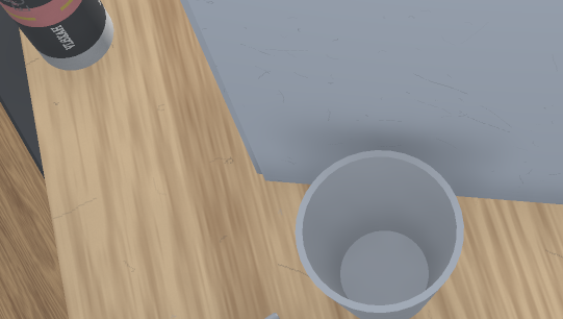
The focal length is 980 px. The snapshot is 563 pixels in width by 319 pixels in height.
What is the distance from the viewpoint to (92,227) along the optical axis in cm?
50.8

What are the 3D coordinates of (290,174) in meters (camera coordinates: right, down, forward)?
(0.005, 0.008, 0.490)

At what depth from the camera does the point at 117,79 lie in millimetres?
536

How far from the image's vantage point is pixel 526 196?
0.48 meters

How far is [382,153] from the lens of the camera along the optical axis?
417 millimetres

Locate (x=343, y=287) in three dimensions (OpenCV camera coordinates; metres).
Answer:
(0.030, 0.062, 0.476)

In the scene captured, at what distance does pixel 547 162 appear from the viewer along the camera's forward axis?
0.43 meters

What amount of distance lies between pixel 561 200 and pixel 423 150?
3.44 inches

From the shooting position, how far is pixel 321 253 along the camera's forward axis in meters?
0.44

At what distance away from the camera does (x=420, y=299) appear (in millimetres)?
393

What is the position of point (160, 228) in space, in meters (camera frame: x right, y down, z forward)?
(-0.061, 0.035, 0.503)

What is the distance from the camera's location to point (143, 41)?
0.54 metres

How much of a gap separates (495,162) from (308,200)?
0.296 feet

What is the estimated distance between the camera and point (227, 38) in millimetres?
356
